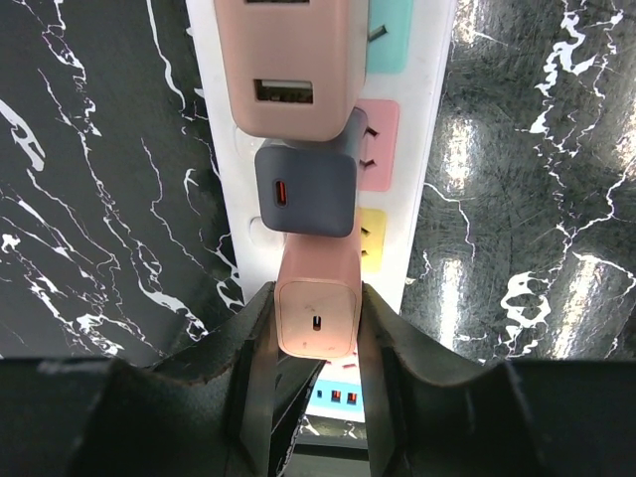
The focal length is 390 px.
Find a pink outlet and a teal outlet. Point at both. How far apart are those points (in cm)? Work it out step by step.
Pink outlet: pixel (383, 111), depth: about 12.1 cm
Teal outlet: pixel (390, 22), depth: about 10.4 cm
Gap in the image plane: about 1.9 cm
Depth gap = 12.1 - 10.4 = 1.7 cm
Total distance = sqrt(gap in the image plane^2 + depth gap^2) = sqrt(1.9^2 + 1.7^2) = 2.5 cm
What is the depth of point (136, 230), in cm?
22.0
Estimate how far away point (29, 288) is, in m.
0.27
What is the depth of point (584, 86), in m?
0.14
